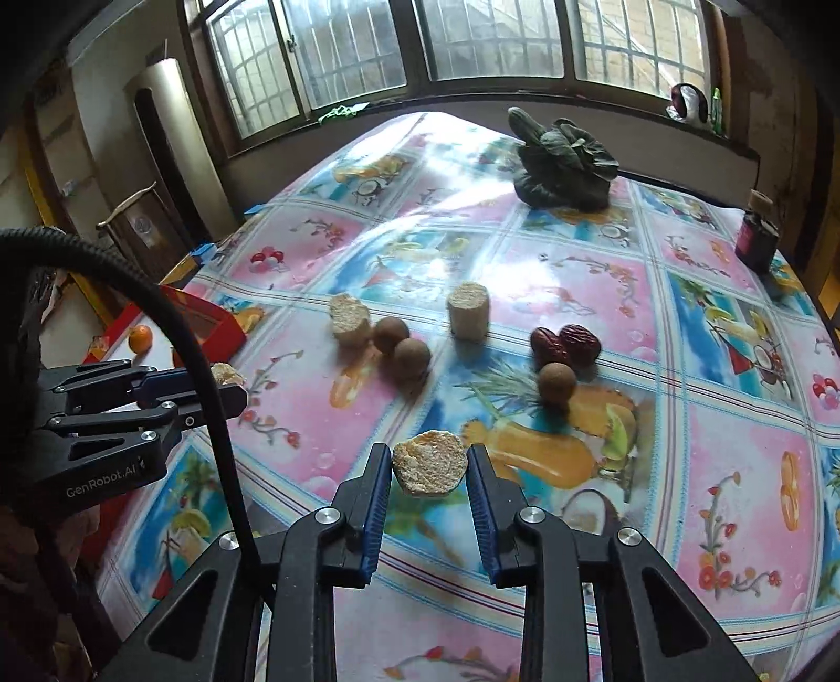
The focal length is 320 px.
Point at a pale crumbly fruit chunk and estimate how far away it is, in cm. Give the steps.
Pixel: (430, 465)
Endpoints: (396, 477), (465, 452)
Size in the image = √((465 − 396)² + (477 − 452)²) = 73 px
Actual size ≈ 2.7 cm
Depth = focal length × actual size ÷ size in the image = 320 × 2.7 ÷ 73 = 11.8 cm
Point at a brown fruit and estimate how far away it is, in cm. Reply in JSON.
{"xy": [581, 344], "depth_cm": 17.0}
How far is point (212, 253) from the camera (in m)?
0.390
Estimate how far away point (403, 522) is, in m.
0.140
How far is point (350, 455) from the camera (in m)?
0.167
